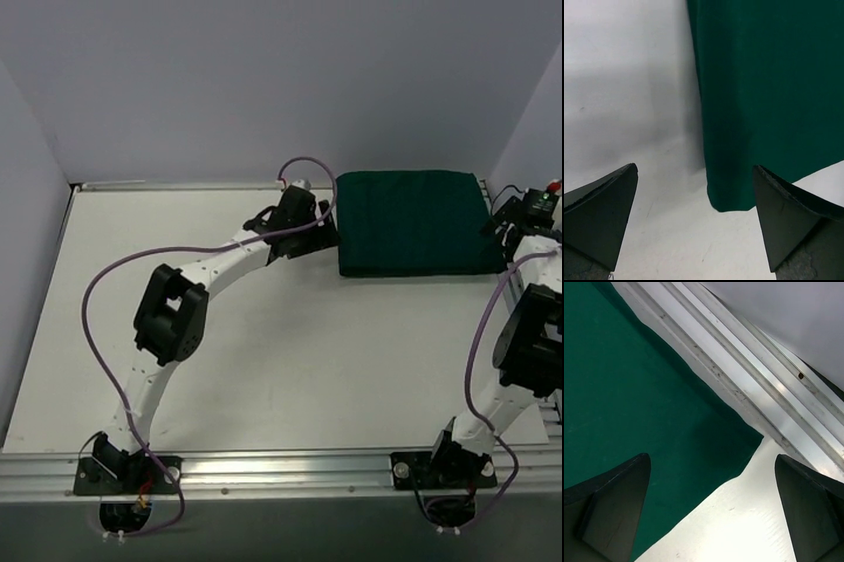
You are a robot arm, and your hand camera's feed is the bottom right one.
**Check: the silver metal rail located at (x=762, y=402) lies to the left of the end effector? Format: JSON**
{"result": false}

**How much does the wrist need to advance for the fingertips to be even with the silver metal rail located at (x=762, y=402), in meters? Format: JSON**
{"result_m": 0.105}

